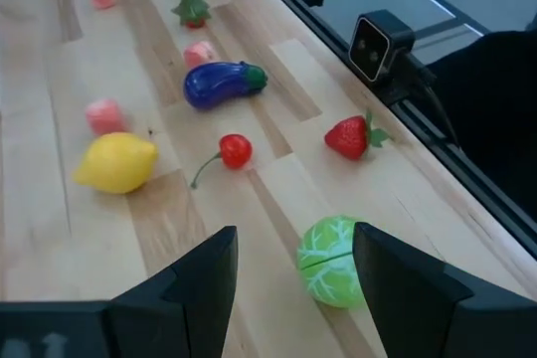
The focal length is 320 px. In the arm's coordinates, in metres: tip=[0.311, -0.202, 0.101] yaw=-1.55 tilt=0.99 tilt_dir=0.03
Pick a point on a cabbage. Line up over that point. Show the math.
Cabbage: pixel (331, 273)
Going straight down, the gripper lands at: (283, 320)
Gap right in the picture ≈ 0.025 m
Gap up in the picture ≈ 0.014 m
Picture right, in the arm's axes = (cos(yaw), sin(yaw)) = (cos(-1.55), sin(-1.55)) = (0.021, -1.000)
Picture up, in the arm's axes = (-sin(yaw), cos(yaw)) = (1.000, 0.021)
Move = gap right · picture right + gap up · picture up = 0.025 · (0.021, -1.000) + 0.014 · (1.000, 0.021) = (0.015, -0.025) m
New position = tip + move = (0.311, -0.202) + (0.015, -0.025) = (0.326, -0.227) m
Distance to move = √(0.015² + (-0.025)²) = 0.029 m
Lined up already (within 0.02 m)? 0.029 ≥ 0.02, so no
